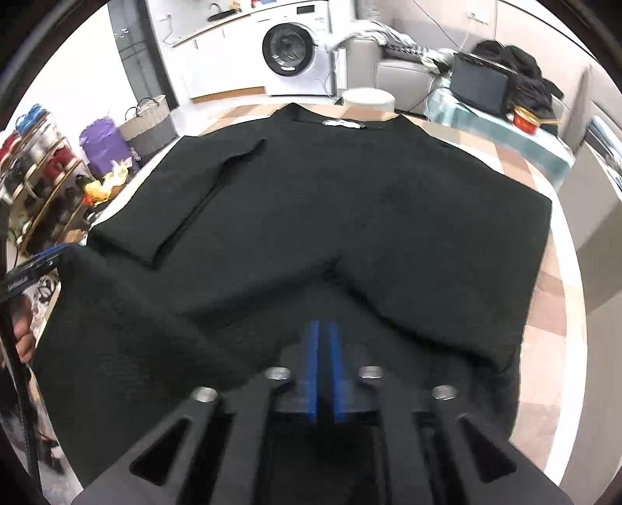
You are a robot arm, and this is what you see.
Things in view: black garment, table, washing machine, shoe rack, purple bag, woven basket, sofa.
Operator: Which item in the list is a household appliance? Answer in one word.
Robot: Washing machine
Operator: I'd like the distance from the camera to the spot at pixel (x=419, y=302). In mm, please. Leave out the unit.
Robot: 153
Operator: Which is farther from the spot the photo was taken from, the spot at pixel (x=339, y=413) or the round stool @ (x=369, y=99)?
Robot: round stool @ (x=369, y=99)
Operator: Check if the spot at pixel (x=350, y=260) is closer to camera than the spot at pixel (x=490, y=190). (Y/N)
Robot: Y
Operator: The spot at pixel (x=400, y=75) to the round stool @ (x=369, y=99), how far? In mm, please. Leave out the unit.
Robot: 344
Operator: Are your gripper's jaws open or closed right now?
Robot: They look slightly open
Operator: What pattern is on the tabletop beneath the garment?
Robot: Brown and beige checks
